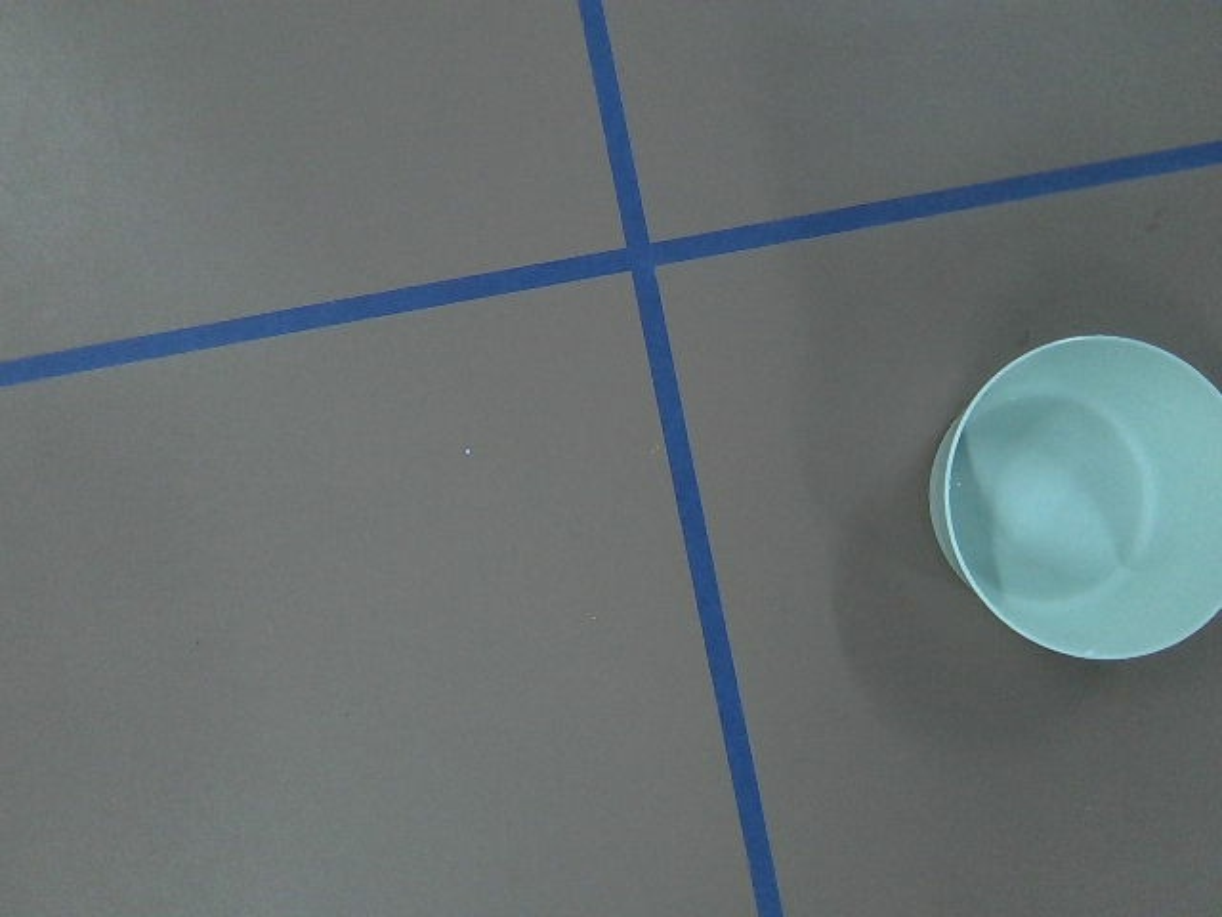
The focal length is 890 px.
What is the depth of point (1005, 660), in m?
0.380
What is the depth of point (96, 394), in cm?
36.8
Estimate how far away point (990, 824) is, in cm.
37.7
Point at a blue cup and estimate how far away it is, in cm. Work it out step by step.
Position in the image: (1075, 482)
Edge pixels: (1075, 339), (1075, 656)
Apparent span = 656 - 339 = 317 px
Physical span ~ 12.6 cm
Distance = focal length * physical span / apparent span = 890 * 12.6 / 317 = 35.4 cm
